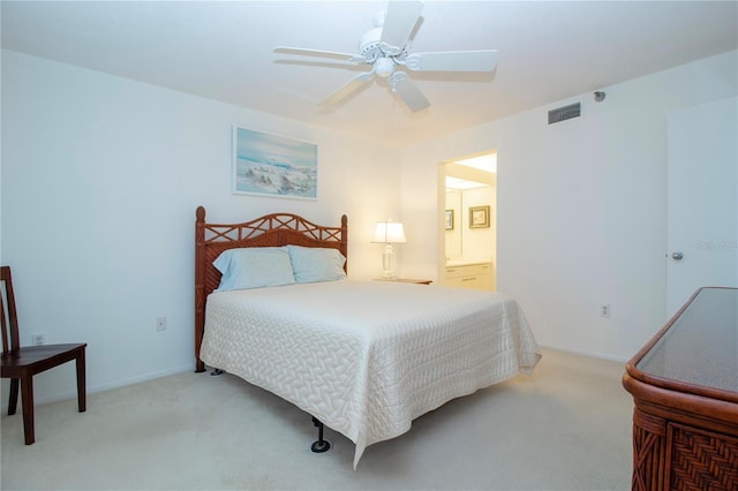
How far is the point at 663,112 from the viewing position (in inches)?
114

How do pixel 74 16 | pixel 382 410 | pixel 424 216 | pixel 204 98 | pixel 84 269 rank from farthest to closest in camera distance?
pixel 424 216, pixel 204 98, pixel 84 269, pixel 74 16, pixel 382 410

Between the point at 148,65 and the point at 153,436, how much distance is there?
251 centimetres

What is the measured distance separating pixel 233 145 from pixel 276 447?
103 inches

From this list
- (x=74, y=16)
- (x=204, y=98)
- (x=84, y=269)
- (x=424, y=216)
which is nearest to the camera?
(x=74, y=16)

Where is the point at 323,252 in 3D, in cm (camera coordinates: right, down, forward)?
(-46, 8, 365)

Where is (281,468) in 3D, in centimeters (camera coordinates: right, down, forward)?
(-42, 109, 175)

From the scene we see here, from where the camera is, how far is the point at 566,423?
2127mm

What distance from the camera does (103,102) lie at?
2.74 meters

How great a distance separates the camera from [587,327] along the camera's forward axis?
132 inches

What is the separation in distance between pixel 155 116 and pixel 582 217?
387cm

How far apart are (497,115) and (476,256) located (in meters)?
3.36

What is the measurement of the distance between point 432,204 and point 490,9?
2790 millimetres

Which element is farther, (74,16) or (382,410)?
(74,16)

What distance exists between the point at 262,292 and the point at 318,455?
1.33 meters

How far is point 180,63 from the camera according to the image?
2.63 metres

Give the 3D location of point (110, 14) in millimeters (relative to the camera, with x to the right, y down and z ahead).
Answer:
(-1478, -1320, 2053)

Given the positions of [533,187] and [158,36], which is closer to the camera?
[158,36]

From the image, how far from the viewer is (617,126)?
123 inches

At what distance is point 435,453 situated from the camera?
186cm

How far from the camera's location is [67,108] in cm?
260

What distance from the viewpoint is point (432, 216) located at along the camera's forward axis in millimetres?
4668

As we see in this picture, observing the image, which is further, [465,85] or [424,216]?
[424,216]
